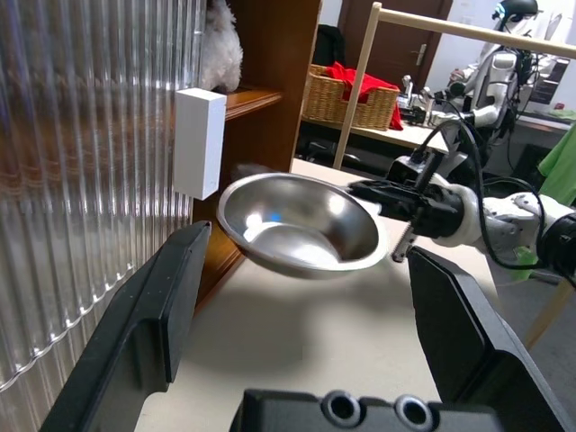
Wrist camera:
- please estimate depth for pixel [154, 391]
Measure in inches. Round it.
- 3in.
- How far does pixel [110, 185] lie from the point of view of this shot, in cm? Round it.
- 16cm.
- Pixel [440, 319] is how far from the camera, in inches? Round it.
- 3in.
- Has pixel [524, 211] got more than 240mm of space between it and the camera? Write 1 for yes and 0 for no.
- 1
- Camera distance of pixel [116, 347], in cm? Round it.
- 6cm.
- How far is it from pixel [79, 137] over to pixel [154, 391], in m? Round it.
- 0.10m.
